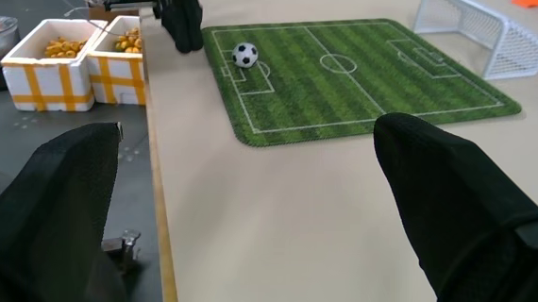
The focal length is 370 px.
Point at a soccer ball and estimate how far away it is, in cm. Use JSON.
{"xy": [244, 55], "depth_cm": 31.8}
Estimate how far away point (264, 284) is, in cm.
16.5
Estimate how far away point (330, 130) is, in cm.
25.6
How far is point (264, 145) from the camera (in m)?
0.24
